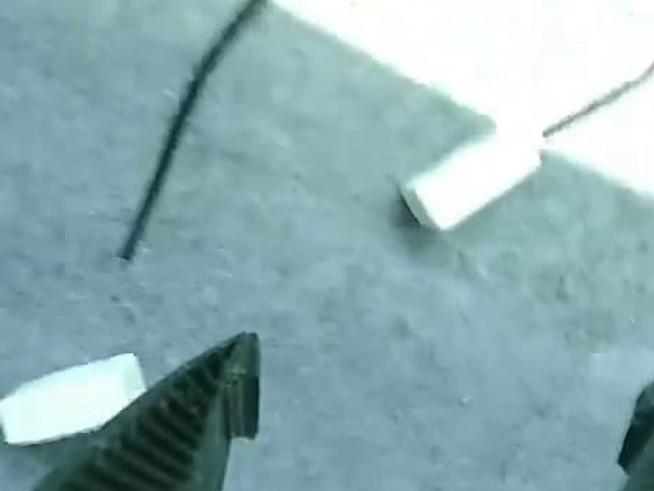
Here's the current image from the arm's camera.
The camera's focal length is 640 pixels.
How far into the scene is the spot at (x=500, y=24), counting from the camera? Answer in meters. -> About 0.278 m
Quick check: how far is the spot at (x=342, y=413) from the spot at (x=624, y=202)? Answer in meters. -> About 0.152 m
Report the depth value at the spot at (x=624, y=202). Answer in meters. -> About 0.282 m
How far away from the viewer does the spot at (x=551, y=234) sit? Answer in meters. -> About 0.279 m
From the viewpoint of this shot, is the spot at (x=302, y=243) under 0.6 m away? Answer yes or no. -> Yes
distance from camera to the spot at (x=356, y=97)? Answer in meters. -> About 0.273 m
